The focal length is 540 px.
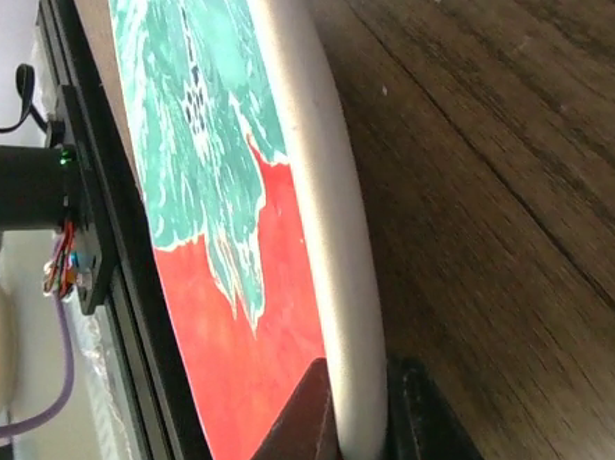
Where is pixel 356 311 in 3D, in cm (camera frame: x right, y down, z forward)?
(0.6, 1.0, 6.5)

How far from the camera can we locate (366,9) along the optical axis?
0.157 metres

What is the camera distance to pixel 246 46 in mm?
138

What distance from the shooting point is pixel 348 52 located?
0.540ft

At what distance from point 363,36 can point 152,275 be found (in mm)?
223

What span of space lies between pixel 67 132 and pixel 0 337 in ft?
1.235

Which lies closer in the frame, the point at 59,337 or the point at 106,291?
the point at 106,291

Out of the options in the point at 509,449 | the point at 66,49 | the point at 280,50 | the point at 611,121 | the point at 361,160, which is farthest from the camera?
the point at 66,49

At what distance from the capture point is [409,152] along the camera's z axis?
5.67 inches

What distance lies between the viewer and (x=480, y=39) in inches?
4.85

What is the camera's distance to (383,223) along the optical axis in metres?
0.154

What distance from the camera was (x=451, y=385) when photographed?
0.135 m

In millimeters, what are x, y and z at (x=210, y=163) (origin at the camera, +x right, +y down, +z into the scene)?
(-31, -22, 178)

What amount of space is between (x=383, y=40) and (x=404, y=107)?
22 millimetres

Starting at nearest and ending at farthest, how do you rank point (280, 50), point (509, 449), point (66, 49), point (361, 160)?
point (280, 50)
point (509, 449)
point (361, 160)
point (66, 49)

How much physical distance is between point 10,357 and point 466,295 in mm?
704

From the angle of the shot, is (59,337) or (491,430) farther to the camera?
(59,337)

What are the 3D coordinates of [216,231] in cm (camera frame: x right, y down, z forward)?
(-3.0, 0.0, 18.4)

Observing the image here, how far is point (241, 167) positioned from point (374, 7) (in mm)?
61

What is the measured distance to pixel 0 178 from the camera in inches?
15.01

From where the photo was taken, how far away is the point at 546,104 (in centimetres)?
11.0

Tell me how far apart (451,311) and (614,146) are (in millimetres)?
56

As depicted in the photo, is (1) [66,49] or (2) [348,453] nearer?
(2) [348,453]
